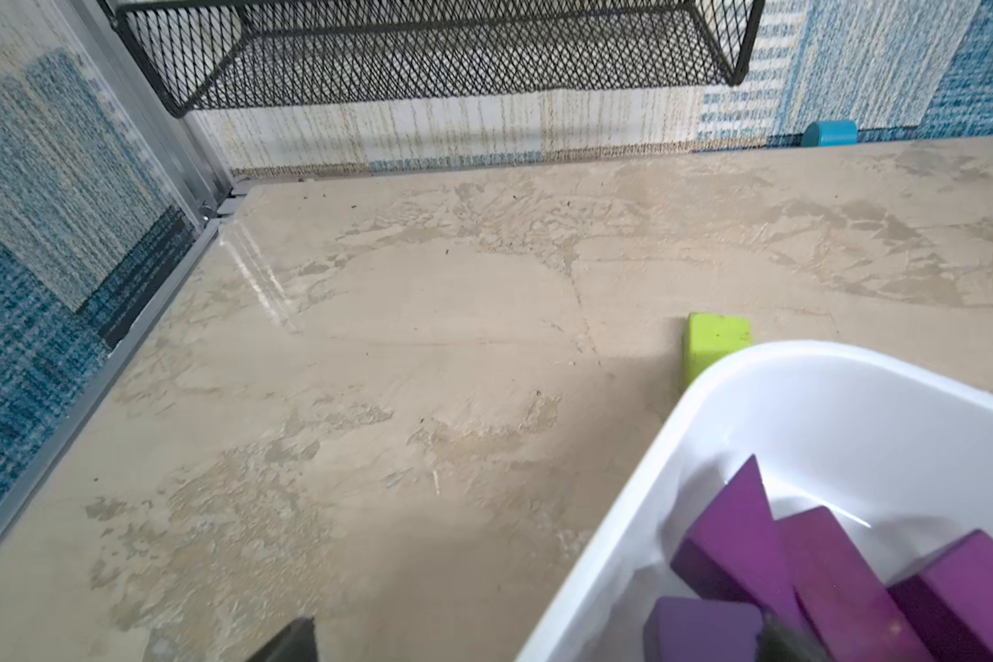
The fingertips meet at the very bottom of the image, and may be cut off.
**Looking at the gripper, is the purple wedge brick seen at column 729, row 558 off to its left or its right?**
Right.

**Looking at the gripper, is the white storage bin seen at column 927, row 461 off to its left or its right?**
Right.

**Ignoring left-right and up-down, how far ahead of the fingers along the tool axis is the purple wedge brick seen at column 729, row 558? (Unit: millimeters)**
Roughly 38 mm.

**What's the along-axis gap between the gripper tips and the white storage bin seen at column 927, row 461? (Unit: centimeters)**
5.3 cm more.

